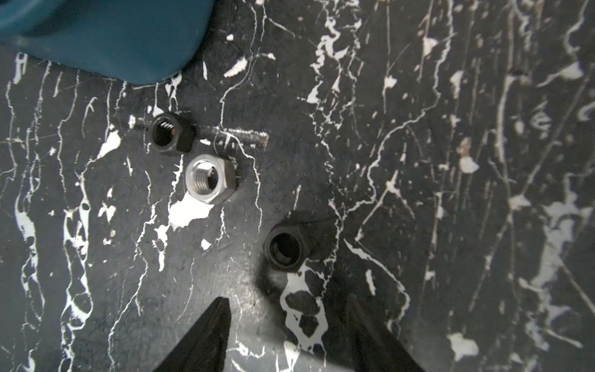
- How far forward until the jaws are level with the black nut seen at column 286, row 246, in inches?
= 0.9
